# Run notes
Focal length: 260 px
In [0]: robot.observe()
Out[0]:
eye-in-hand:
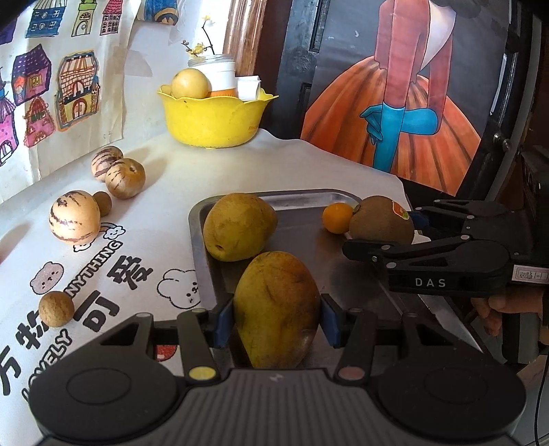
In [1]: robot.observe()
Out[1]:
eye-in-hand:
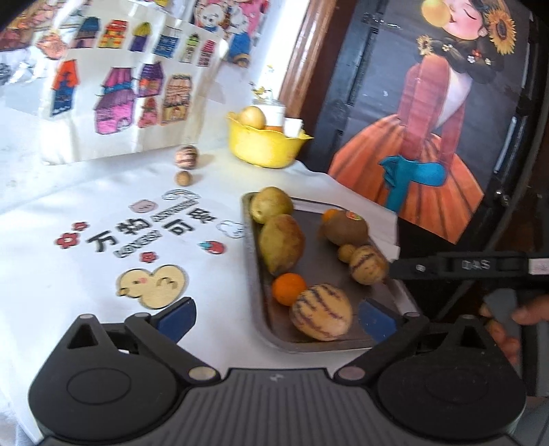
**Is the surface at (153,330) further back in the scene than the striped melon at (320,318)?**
No.

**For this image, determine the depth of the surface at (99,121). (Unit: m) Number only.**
0.290

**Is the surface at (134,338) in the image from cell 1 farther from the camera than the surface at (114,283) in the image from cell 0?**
No.

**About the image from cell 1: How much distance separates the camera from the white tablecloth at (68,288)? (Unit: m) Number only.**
0.170

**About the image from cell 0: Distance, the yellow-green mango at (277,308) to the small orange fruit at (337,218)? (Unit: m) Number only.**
0.152

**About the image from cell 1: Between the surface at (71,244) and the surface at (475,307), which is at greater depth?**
surface at (475,307)

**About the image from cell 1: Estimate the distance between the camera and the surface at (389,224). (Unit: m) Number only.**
0.532

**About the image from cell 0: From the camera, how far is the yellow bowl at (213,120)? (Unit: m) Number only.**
0.347

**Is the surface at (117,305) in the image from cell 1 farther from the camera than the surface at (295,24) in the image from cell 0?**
No.

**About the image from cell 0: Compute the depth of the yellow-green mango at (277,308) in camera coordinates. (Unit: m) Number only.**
0.118

